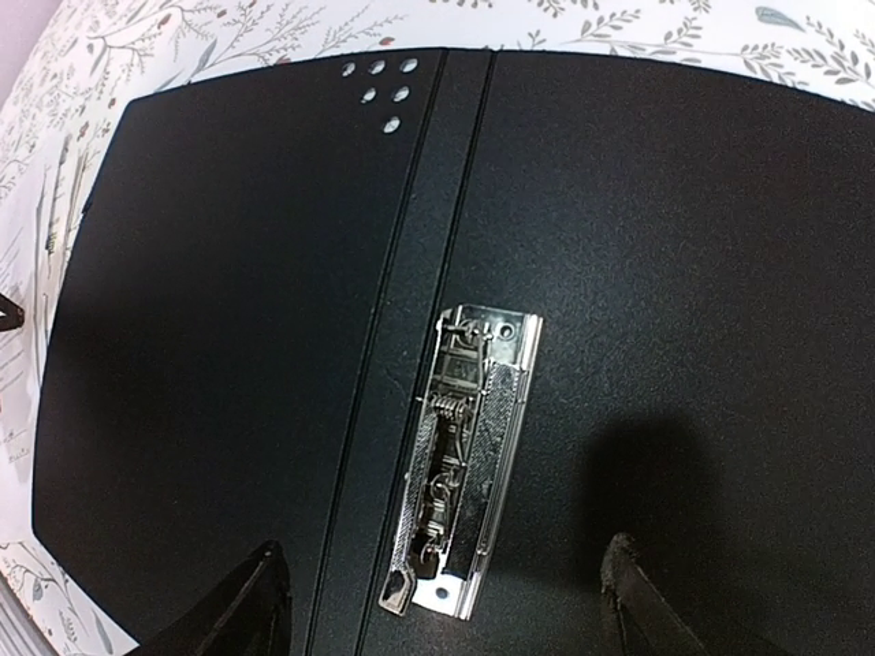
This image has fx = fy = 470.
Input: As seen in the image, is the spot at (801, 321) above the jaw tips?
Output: yes
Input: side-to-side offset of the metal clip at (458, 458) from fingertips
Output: right: 0.5 centimetres
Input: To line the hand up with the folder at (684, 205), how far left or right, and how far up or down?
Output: right: 7.7 centimetres and up: 6.7 centimetres
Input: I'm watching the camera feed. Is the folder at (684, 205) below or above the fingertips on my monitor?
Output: above
